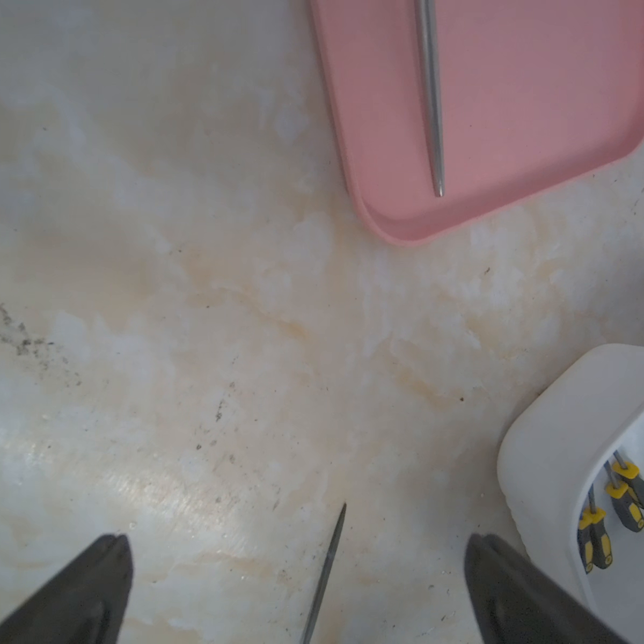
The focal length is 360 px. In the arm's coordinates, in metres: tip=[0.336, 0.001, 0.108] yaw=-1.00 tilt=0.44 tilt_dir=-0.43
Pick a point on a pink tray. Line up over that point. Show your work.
Pink tray: at (549, 68)
Where the gripper would land: (214, 398)
Error right in the image ≈ 0.194 m
Error up in the image ≈ 0.160 m
Image right, in the arm's axes = (cos(yaw), sin(yaw)) = (cos(-1.00), sin(-1.00)) = (0.540, -0.841)
Image up, in the arm's axes = (-sin(yaw), cos(yaw)) = (0.841, 0.540)
Move = error right · image right + error up · image up = 0.194 · (0.540, -0.841) + 0.160 · (0.841, 0.540) = (0.239, -0.077) m
Goal = tip + move = (0.336, 0.001) + (0.239, -0.077) = (0.575, -0.076) m
Length of the move = √(0.239² + (-0.077)²) = 0.251 m
Lined up before the move (within 0.02 m)? 0.251 ≥ 0.02, so no
